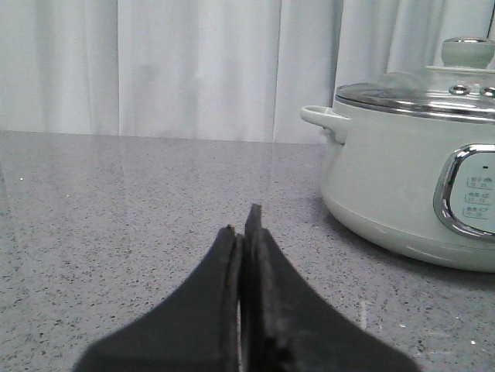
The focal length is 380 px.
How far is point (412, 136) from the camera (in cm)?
30.0
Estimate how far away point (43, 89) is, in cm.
75.7
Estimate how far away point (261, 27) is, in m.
0.726
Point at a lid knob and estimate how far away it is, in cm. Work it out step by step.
Pixel: (468, 53)
Opposite edges: (467, 67), (468, 38)
Apparent size = sqrt((468 - 467)**2 + (67 - 38)**2) = 29 px
True size ~ 2.7 cm
Distance from the camera = focal length * true size / apparent size = 380 * 2.7 / 29 = 35.4 cm
